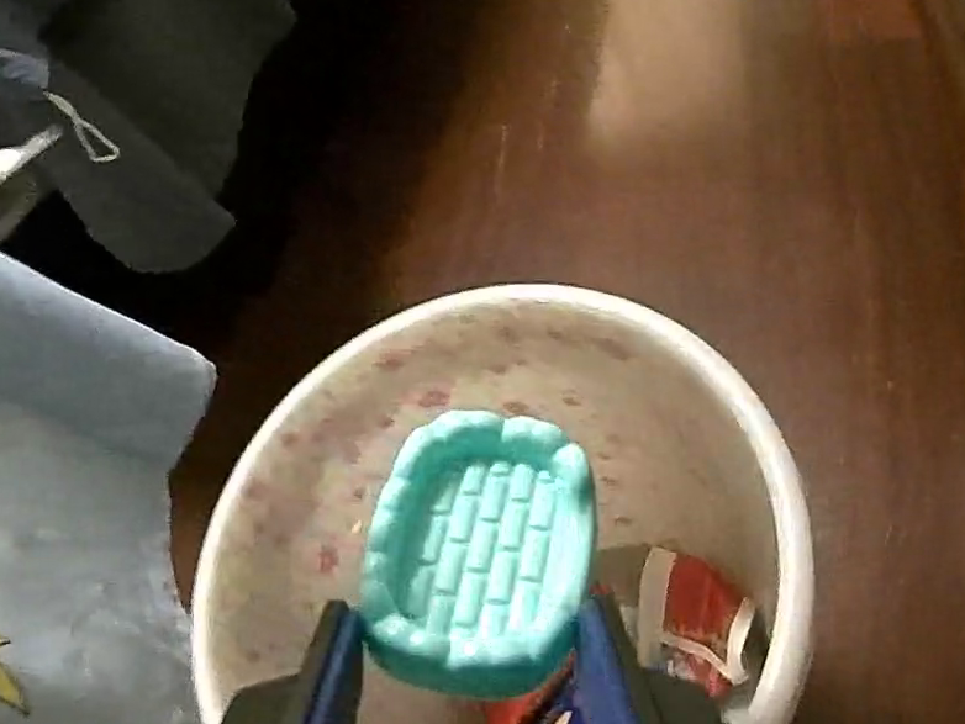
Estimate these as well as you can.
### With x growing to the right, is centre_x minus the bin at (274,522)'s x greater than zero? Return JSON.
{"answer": "yes"}

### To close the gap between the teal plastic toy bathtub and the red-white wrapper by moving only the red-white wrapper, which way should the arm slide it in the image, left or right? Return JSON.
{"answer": "left"}

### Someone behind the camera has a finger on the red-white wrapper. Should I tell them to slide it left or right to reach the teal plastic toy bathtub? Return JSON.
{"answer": "left"}

